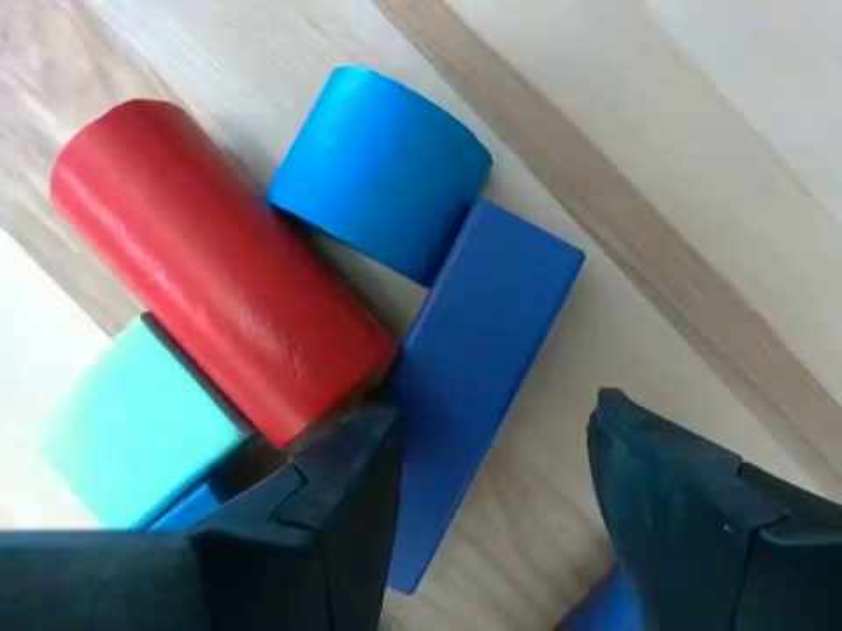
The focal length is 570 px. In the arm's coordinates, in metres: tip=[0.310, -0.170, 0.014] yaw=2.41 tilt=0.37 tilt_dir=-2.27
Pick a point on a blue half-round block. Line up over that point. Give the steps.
Blue half-round block: pixel (379, 167)
Spot straight below the gripper: (493, 419)
Error right in the image ~ -0.020 m
Error up in the image ~ 0.045 m
Image right, in the arm's axes = (cos(yaw), sin(yaw)) = (cos(2.41), sin(2.41)) = (-0.744, 0.668)
Image up, in the arm's axes = (-sin(yaw), cos(yaw)) = (-0.668, -0.744)
Move = error right * image right + error up * image up = -0.020 * (-0.744, 0.668) + 0.045 * (-0.668, -0.744) = (-0.015, -0.047) m
New position = tip + move = (0.310, -0.170) + (-0.015, -0.047) = (0.295, -0.217) m
Length of the move = sqrt((-0.015)**2 + (-0.047)**2) = 0.049 m
Lined up before moving (within 0.02 m)? 0.049 >= 0.02, so no
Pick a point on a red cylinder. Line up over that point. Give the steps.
Red cylinder: pixel (216, 290)
Spot straight below the gripper: (493, 419)
Error right in the image ~ -0.045 m
Error up in the image ~ 0.024 m
Image right, in the arm's axes = (cos(yaw), sin(yaw)) = (cos(2.41), sin(2.41)) = (-0.744, 0.668)
Image up, in the arm's axes = (-sin(yaw), cos(yaw)) = (-0.668, -0.744)
Move = error right * image right + error up * image up = -0.045 * (-0.744, 0.668) + 0.024 * (-0.668, -0.744) = (0.017, -0.048) m
New position = tip + move = (0.310, -0.170) + (0.017, -0.048) = (0.327, -0.218) m
Length of the move = sqrt(0.017**2 + (-0.048)**2) = 0.051 m
Lined up before moving (within 0.02 m)? 0.051 >= 0.02, so no
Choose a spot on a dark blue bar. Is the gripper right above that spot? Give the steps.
Dark blue bar: pixel (479, 375)
Spot straight below the gripper: (493, 419)
Error right in the image ~ -0.002 m
Error up in the image ~ 0.009 m
Image right, in the arm's axes = (cos(yaw), sin(yaw)) = (cos(2.41), sin(2.41)) = (-0.744, 0.668)
Image up, in the arm's axes = (-sin(yaw), cos(yaw)) = (-0.668, -0.744)
Move = error right * image right + error up * image up = -0.002 * (-0.744, 0.668) + 0.009 * (-0.668, -0.744) = (-0.005, -0.008) m
New position = tip + move = (0.310, -0.170) + (-0.005, -0.008) = (0.305, -0.178) m
Length of the move = sqrt((-0.005)**2 + (-0.008)**2) = 0.009 m
Lined up (within 0.02 m)? 0.009 < 0.02, so yes
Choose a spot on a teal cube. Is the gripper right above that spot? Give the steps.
Teal cube: pixel (128, 430)
Spot straight below the gripper: (493, 419)
Error right in the image ~ -0.063 m
Error up in the image ~ 0.000 m
Image right, in the arm's axes = (cos(yaw), sin(yaw)) = (cos(2.41), sin(2.41)) = (-0.744, 0.668)
Image up, in the arm's axes = (-sin(yaw), cos(yaw)) = (-0.668, -0.744)
Move = error right * image right + error up * image up = -0.063 * (-0.744, 0.668) + 0.000 * (-0.668, -0.744) = (0.047, -0.042) m
New position = tip + move = (0.310, -0.170) + (0.047, -0.042) = (0.357, -0.212) m
Length of the move = sqrt(0.047**2 + (-0.042)**2) = 0.063 m
Lined up (within 0.02 m)? 0.063 >= 0.02, so no
